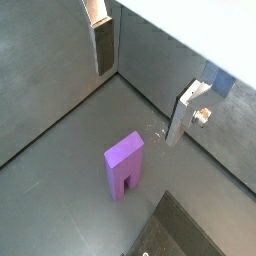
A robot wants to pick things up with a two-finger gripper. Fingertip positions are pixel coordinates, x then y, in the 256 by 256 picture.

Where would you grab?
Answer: [[119, 135], [128, 198]]

